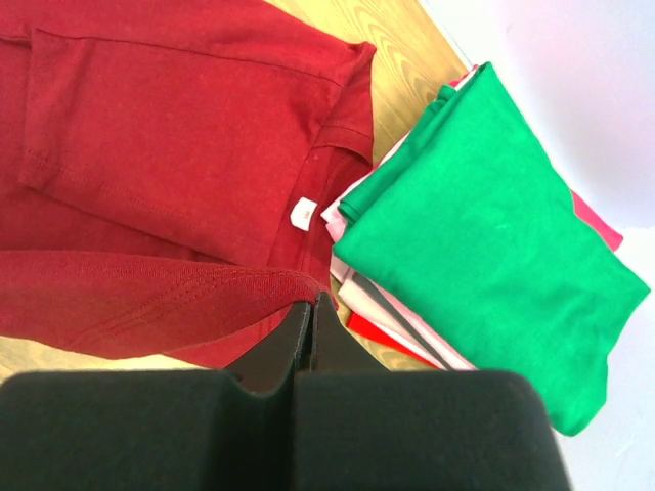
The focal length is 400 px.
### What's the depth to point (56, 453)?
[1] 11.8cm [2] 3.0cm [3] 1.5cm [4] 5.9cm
[2] 3.0cm

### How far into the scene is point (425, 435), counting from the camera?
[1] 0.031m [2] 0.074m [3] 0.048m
[1] 0.031m

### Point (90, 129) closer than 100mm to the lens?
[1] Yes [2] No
[2] No

